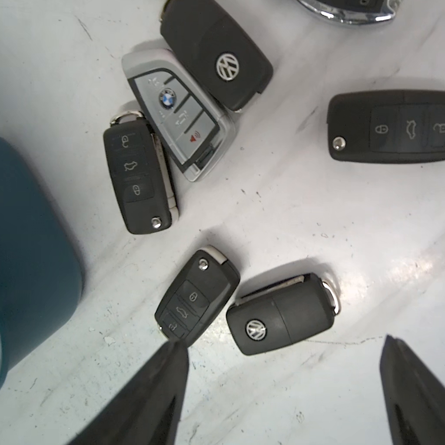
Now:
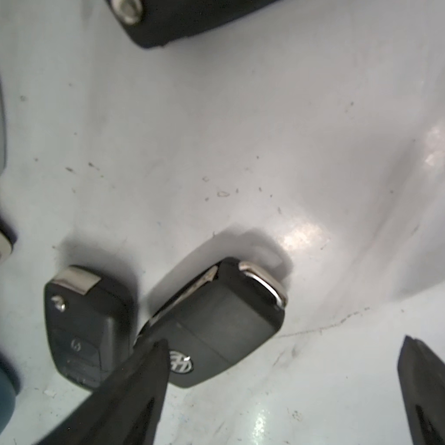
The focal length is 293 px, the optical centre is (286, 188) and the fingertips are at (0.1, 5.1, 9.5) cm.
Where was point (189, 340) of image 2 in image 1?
[274, 315]
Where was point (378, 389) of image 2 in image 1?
[367, 407]
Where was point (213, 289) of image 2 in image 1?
[304, 286]
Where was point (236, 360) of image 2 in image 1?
[294, 341]
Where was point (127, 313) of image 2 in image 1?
[234, 287]
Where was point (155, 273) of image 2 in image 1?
[256, 269]
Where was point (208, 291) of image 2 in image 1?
[300, 286]
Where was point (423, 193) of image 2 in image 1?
[432, 273]
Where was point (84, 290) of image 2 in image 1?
[220, 262]
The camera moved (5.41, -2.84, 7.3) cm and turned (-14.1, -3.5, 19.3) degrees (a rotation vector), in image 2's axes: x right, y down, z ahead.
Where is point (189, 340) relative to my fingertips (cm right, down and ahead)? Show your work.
In image 1: (274, 315)
Lens distortion: small
With the camera's turn undone = (274, 315) rotated by (14.1, 3.5, -19.3) degrees = (320, 232)
Disparity in x = 320 - 189 = 131 px
Pixels from centre = 320 - 286 = 34 px
Depth = (focal length × move right - pixels from centre × move ahead) / disparity = (293 × 5.41 - 34 × 7.3) / 131 = (1585.13 - 248.2) / 131 = 1336.93 / 131 = 10.2 cm
Right of the camera ≈ -3.4 cm
Down from the camera ≈ 4.9 cm
Offset = (right, down, depth) - fingertips = (-3.4, 4.9, 10.2) - (0.1, 5.1, 9.5) = (-3.5, -0.2, 0.7) cm
Between the fingers? maybe
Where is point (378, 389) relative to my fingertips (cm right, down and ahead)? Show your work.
In image 1: (367, 407)
Lens distortion: small
With the camera's turn undone = (367, 407) rotated by (14.1, 3.5, -19.3) degrees = (425, 279)
Disparity in y = 279 - 389 = -110 px
Pixels from centre = 279 - 188 = 91 px
Depth = (focal length × move down - pixels from centre × move ahead) / disparity = (293 × (-2.84) - 91 × 7.3) / (-110) = (-832.12 - 664.3) / (-110) = -1496.42 / (-110) = 13.6 cm
Right of the camera ≈ 4.3 cm
Down from the camera ≈ 8.7 cm
Offset = (right, down, depth) - fingertips = (4.3, 8.7, 13.6) - (0.1, 5.1, 9.5) = (4.2, 3.6, 4.1) cm
Between the fingers? no
